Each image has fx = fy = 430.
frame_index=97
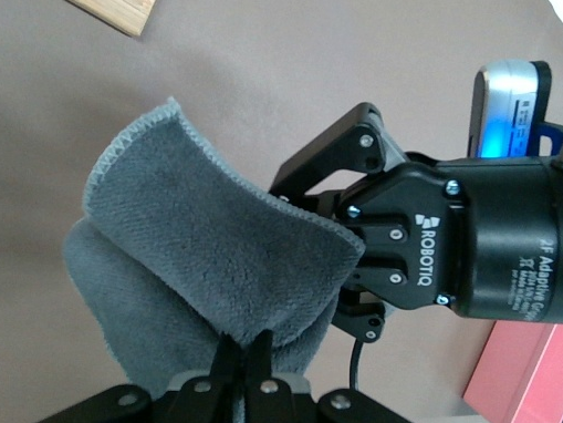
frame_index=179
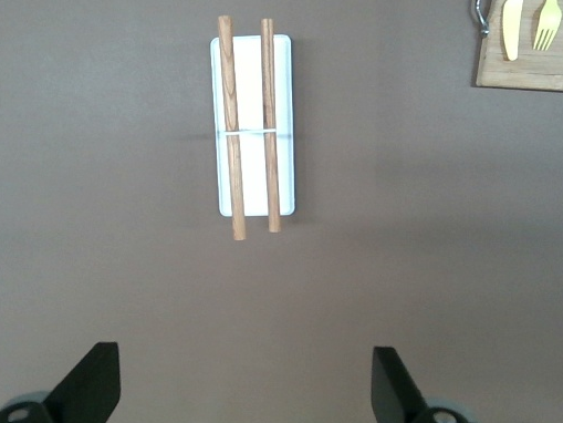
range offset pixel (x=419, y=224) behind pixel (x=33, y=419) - 20.1 inches.
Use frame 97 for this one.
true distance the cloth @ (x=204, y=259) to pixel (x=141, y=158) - 1.7 inches.
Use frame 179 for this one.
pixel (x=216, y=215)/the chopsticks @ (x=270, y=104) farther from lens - Pixel (x=216, y=215).
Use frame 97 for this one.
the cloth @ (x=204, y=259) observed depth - 6.2 inches.
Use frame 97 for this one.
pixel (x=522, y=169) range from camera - 7.5 inches.
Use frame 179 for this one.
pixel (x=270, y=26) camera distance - 18.2 inches.
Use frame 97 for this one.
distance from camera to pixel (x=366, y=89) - 20.5 inches.
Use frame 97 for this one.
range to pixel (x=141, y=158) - 6.0 inches.
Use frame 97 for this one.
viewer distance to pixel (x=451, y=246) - 7.7 inches.
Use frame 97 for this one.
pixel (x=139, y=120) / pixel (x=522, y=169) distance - 6.4 inches.
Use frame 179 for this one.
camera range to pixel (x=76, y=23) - 22.2 inches.
